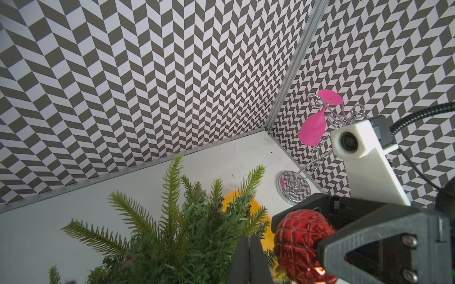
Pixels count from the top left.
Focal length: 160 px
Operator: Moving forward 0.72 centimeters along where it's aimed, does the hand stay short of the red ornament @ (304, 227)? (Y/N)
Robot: Y
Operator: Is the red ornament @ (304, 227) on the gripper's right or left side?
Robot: It's right for the red ornament @ (304, 227).
